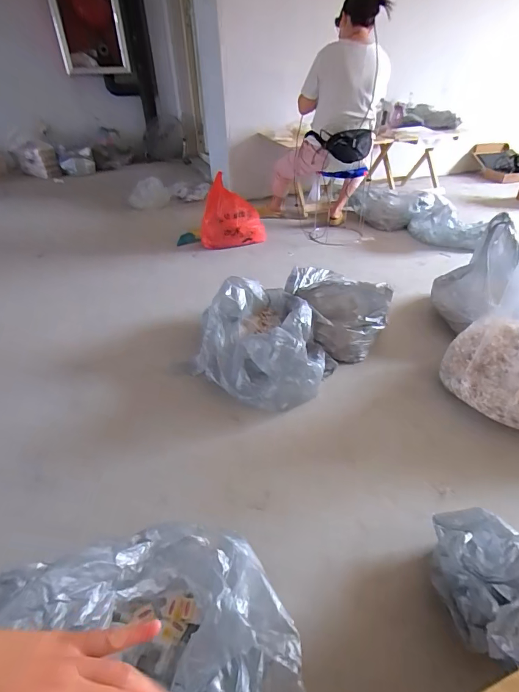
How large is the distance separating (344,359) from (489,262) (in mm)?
672

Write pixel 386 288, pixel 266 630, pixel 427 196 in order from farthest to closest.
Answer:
pixel 427 196 > pixel 386 288 > pixel 266 630

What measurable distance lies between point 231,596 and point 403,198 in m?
2.480

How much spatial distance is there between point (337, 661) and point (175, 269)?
5.990ft

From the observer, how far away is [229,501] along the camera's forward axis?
1.026 meters

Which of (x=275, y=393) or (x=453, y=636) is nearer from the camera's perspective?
(x=453, y=636)

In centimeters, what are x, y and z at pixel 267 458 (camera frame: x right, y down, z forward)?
(2.2, 32.9, 110.3)

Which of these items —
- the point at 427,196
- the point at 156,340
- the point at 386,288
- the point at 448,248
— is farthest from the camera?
the point at 427,196

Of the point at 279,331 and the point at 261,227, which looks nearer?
the point at 279,331

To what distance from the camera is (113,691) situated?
0.797 ft

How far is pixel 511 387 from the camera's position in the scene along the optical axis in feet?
3.611

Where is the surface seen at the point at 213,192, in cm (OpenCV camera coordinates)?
(-26.0, -86.5, 212.7)

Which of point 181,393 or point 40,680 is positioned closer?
point 40,680

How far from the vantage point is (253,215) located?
225.6 centimetres

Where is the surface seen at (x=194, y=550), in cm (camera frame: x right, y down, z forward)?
(-13.0, 41.1, 75.8)

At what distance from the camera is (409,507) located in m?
0.945

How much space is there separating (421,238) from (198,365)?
1645mm

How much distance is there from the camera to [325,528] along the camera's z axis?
94.5 centimetres

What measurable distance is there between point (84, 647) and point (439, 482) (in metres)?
0.971

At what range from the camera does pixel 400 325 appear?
1767mm

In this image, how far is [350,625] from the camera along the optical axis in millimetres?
783

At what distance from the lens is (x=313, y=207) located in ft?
8.755

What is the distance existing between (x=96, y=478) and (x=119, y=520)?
17.3 centimetres
